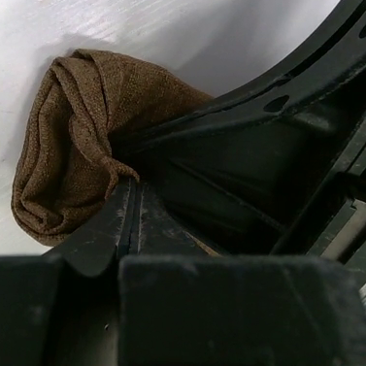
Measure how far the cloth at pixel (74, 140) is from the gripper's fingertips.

31 mm.

